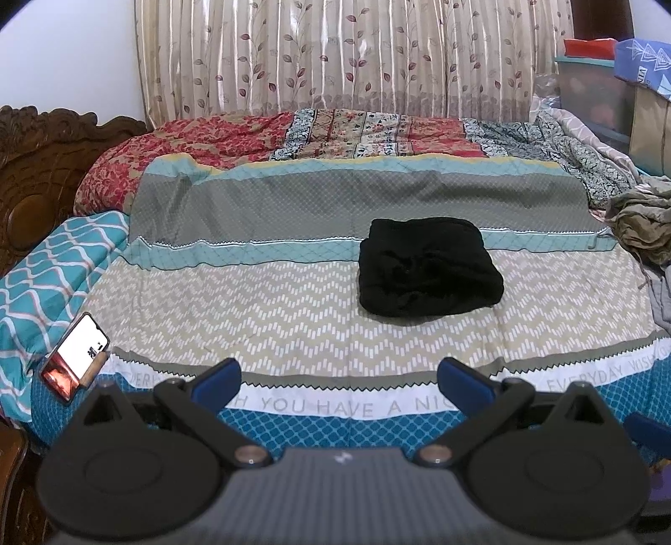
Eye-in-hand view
pixel of the phone:
(77, 356)
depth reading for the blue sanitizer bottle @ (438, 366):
can't see any blue sanitizer bottle
camera-to-patterned bedspread @ (268, 305) distance:
0.495 m
depth of the curtain @ (344, 55):
1.101 m
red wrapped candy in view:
N
